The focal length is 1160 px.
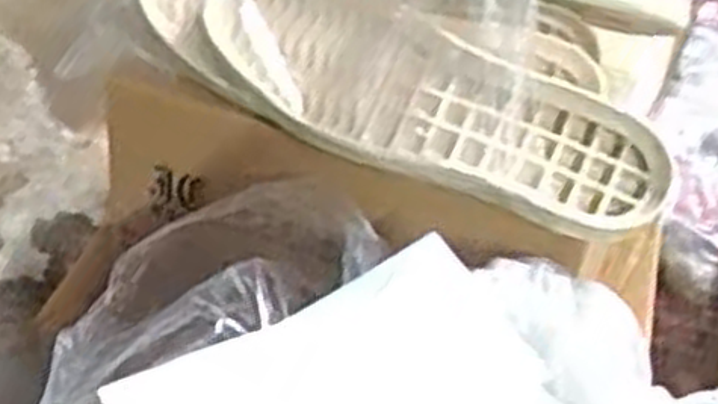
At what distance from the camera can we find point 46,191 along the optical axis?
163.4cm

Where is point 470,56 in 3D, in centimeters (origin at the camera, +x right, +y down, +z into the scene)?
(6.8, -8.9, 71.5)

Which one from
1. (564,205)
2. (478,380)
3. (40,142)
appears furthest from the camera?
(40,142)

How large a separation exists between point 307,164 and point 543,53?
163mm

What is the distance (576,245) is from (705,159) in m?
0.455

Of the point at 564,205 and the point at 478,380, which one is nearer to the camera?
the point at 478,380

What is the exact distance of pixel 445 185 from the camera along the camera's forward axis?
2.305ft

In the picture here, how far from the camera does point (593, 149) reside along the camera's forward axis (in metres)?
0.708

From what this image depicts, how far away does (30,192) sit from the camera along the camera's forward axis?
163.5 centimetres

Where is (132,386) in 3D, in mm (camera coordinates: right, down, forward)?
(-121, 99, 613)

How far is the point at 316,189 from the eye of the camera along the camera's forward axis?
27.48 inches

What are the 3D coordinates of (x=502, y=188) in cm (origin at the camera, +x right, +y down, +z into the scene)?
(8.4, -0.8, 69.0)

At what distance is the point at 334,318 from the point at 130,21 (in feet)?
0.790

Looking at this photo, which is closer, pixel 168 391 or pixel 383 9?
pixel 168 391

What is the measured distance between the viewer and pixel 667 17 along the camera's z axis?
787 millimetres

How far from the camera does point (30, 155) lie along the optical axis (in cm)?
169.3

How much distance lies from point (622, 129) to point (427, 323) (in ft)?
0.593

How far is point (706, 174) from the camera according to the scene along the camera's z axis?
3.729ft

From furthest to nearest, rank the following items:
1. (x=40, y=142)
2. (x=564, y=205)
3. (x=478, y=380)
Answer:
(x=40, y=142)
(x=564, y=205)
(x=478, y=380)

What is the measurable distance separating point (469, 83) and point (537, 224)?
95 mm

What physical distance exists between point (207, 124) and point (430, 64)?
0.151 meters

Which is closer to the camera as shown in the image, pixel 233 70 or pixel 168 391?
pixel 168 391

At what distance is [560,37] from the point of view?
759 millimetres
